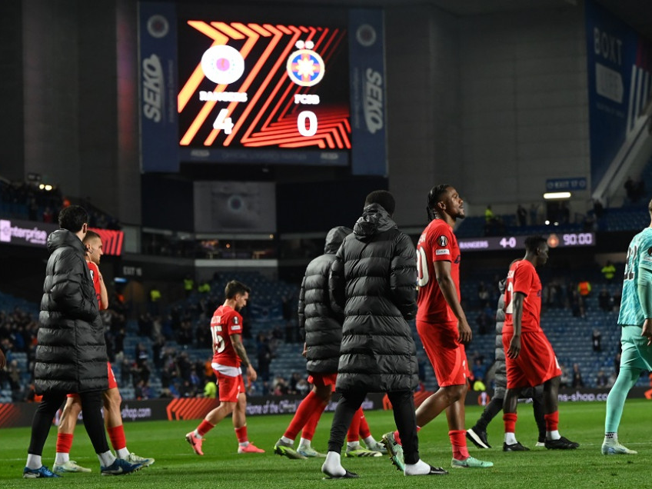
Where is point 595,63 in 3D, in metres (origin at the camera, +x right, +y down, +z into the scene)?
(11.83, -7.95, 54.32)

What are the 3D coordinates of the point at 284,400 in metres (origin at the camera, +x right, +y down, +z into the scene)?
(-1.18, 4.38, 34.88)

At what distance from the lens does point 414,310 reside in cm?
953

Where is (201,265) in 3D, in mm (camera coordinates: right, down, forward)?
(-5328, 902, 52836)

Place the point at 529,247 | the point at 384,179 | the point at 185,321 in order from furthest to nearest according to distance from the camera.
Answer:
the point at 384,179, the point at 185,321, the point at 529,247

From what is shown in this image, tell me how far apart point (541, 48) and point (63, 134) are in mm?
21168

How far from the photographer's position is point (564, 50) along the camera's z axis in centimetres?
5421

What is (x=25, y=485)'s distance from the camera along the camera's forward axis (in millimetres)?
9878

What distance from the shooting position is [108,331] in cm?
4147

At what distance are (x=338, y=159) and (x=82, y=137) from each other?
34.0 ft

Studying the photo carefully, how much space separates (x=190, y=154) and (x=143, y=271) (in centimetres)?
600

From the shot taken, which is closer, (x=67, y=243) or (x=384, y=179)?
(x=67, y=243)

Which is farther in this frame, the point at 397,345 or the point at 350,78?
the point at 350,78

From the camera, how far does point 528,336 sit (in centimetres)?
1316

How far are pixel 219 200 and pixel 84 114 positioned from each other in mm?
7631

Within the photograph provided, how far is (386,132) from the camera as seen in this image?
172 ft

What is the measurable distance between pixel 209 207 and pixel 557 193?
49.9 ft

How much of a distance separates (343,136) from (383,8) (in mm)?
6177

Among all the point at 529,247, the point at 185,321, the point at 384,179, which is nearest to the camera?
the point at 529,247

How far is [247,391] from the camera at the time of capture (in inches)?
1559

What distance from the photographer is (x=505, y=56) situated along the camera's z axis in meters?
55.2

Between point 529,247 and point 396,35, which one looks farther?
point 396,35

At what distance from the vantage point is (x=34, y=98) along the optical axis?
47.6m
